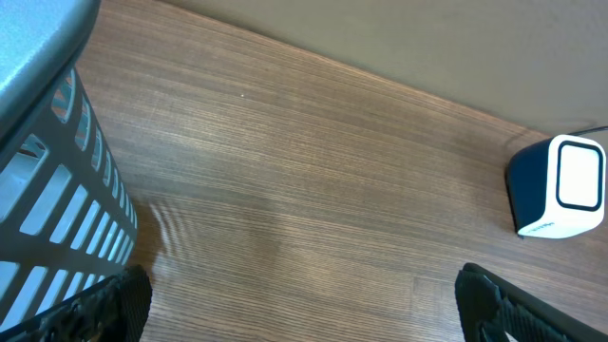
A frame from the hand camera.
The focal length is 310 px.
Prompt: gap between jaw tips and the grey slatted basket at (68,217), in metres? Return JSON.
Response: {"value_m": 0.120}

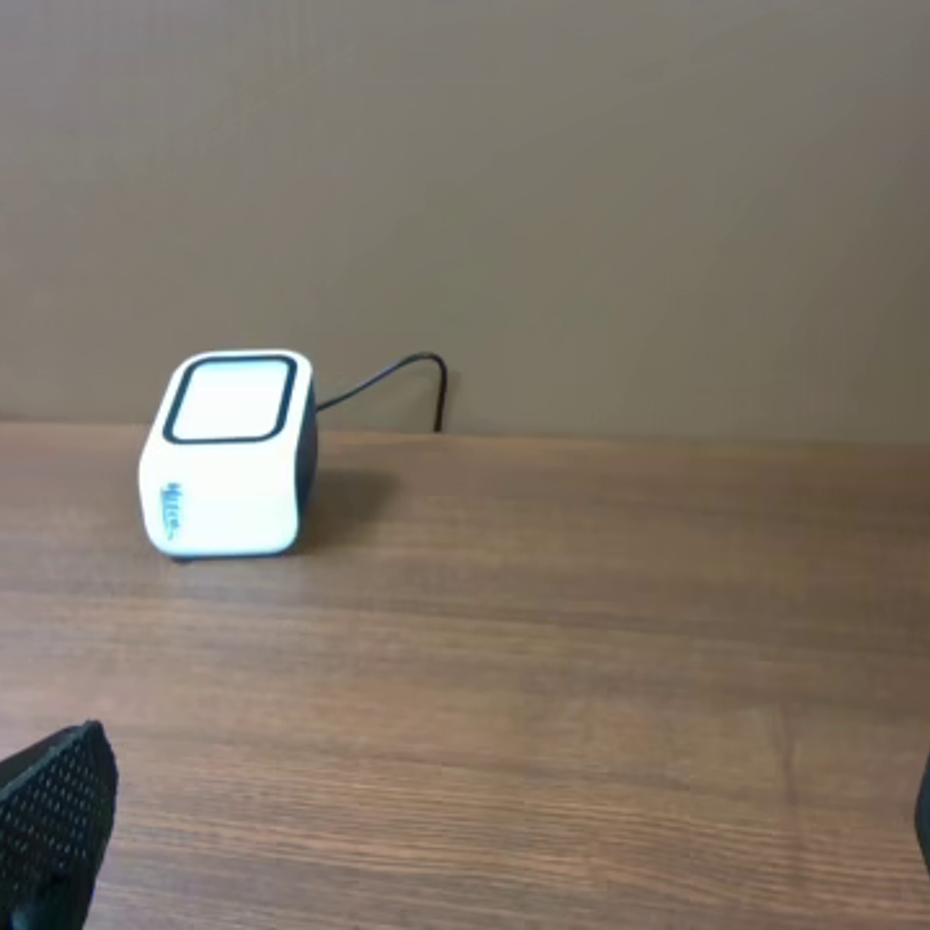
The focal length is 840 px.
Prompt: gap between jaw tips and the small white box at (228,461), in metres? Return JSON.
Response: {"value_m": 0.411}

